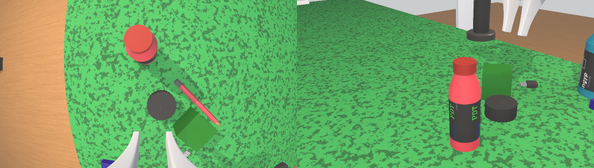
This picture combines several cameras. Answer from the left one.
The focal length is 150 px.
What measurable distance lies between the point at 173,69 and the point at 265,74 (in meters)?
0.23

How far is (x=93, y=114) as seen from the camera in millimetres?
285

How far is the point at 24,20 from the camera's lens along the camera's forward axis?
1.11 m

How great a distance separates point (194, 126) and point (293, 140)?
39.8cm

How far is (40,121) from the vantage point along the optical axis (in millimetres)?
1190

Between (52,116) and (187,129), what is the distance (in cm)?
139.6

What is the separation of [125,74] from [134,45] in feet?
0.44

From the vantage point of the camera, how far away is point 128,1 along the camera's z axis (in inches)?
10.34

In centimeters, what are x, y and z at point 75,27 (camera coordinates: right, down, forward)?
(-16.0, -12.0, 27.1)

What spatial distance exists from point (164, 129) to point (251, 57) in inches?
9.57

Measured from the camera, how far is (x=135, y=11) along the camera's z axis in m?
0.26

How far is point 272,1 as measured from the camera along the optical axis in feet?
0.80

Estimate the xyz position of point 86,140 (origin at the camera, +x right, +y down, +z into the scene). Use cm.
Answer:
(-14.0, 12.8, 29.1)

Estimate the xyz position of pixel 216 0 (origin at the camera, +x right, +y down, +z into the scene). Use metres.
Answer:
(0.146, -0.179, 0.254)

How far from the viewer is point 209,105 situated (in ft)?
0.90

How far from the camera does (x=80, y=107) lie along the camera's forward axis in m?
0.28

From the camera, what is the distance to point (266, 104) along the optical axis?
268 millimetres
